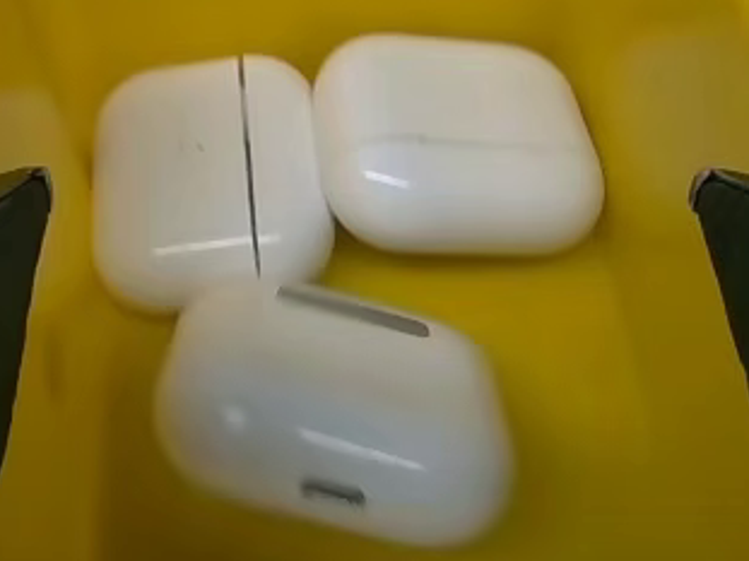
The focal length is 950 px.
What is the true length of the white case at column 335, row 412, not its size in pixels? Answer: 53mm.
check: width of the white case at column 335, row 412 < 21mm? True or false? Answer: False.
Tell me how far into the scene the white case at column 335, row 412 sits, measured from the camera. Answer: 135mm.
